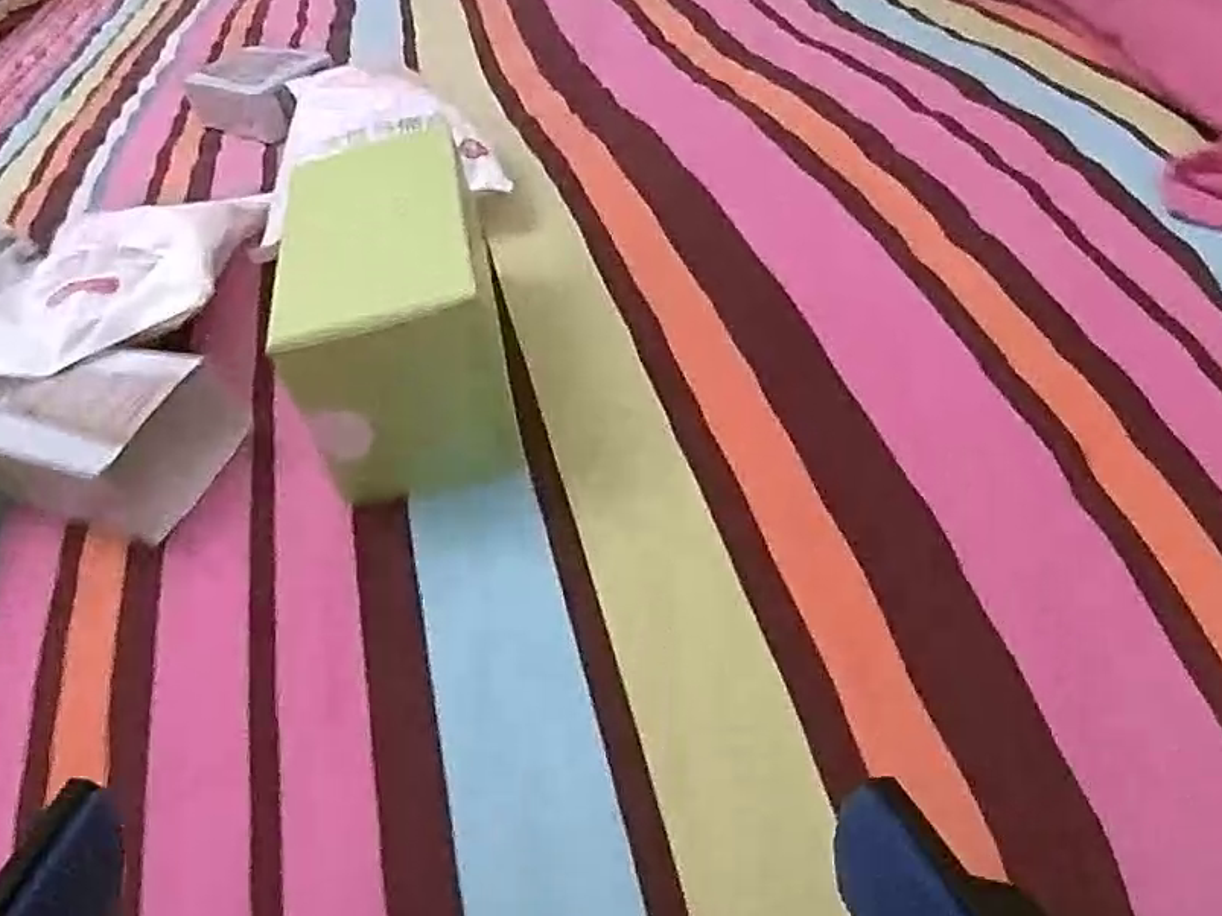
Pulling the box at column 387, row 320 toward the side edge of the photo it's closest to: left or right?
left
Cropping away the half of the image without the white plastic packet at column 133, row 273, which half would be kept, right or left?
left
Sweeping sideways from the photo's centre, which direction gets you to the edge without ever passing the white plastic packet at column 133, row 273, right or left?
right
